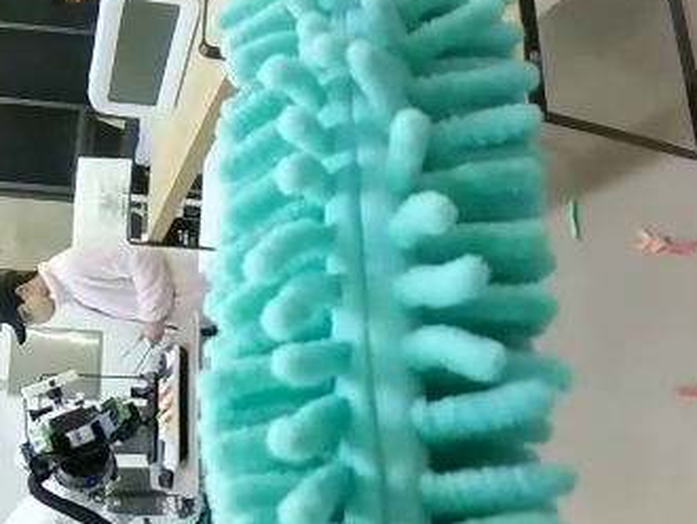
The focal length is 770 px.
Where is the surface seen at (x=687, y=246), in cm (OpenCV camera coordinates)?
(24.7, -1.5, 52.1)

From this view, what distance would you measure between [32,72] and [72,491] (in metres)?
4.93

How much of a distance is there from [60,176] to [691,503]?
17.465 feet

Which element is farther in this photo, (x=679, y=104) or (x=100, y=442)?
(x=100, y=442)

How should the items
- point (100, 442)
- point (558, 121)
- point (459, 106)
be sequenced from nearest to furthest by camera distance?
1. point (459, 106)
2. point (558, 121)
3. point (100, 442)

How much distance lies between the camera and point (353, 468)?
11.2cm

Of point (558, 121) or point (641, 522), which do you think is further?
point (641, 522)

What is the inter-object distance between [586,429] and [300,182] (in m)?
0.55

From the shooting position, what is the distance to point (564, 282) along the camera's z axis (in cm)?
66.3

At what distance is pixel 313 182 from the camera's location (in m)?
0.12

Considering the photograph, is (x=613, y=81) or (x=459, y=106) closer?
(x=459, y=106)

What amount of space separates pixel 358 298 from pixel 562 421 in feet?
1.88

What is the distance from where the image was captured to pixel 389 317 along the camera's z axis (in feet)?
0.38

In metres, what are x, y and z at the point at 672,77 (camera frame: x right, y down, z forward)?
(0.250, -0.147, 0.545)

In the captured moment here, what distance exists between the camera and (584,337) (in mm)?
627

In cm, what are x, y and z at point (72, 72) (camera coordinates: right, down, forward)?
(-201.1, -140.8, 524.4)

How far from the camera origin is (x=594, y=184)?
2.074 feet

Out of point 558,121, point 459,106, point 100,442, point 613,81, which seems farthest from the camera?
point 100,442

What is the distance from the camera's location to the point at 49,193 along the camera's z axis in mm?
5180

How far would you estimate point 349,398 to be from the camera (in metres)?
0.12

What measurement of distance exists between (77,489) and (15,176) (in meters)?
4.71

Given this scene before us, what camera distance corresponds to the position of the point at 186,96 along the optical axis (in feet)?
1.76

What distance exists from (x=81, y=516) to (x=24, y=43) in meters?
5.05
